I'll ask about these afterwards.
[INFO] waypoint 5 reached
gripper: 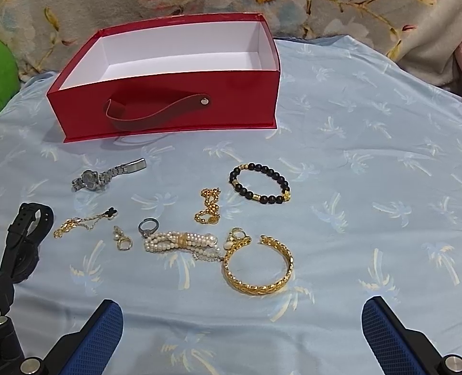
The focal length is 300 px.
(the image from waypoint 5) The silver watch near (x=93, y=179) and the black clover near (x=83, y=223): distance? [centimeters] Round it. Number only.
6
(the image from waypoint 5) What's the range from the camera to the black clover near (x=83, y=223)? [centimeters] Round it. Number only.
29
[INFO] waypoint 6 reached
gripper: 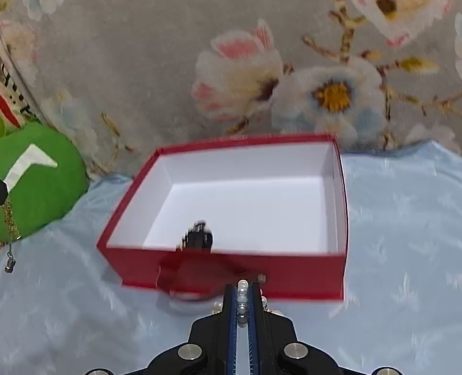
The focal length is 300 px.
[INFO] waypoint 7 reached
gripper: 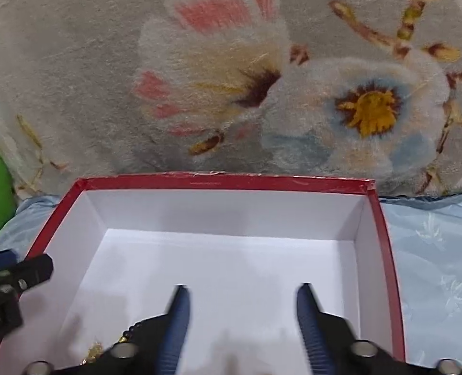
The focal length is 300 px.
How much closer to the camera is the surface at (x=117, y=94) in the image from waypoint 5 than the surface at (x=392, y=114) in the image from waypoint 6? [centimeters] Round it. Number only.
13
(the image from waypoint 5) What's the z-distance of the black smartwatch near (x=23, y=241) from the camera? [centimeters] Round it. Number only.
24
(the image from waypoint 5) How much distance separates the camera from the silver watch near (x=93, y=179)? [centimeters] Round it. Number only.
32
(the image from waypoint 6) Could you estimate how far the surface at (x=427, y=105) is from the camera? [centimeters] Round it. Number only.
45
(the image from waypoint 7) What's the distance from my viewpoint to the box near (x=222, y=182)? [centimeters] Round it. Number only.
29
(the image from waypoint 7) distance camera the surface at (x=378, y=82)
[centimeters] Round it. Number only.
26
